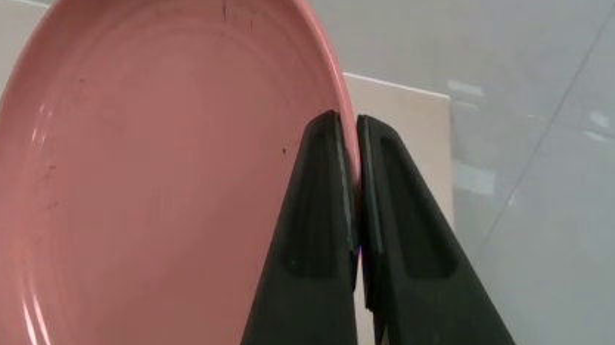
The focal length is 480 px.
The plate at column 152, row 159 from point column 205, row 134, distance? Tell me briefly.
Estimated: 2.6 cm.
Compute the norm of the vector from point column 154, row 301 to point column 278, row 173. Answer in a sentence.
I'd say 6.6 cm.
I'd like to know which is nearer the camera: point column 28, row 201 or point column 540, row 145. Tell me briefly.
point column 28, row 201
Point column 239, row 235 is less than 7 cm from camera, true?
no
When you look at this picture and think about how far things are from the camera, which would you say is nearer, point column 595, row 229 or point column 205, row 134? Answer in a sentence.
Point column 205, row 134 is in front.
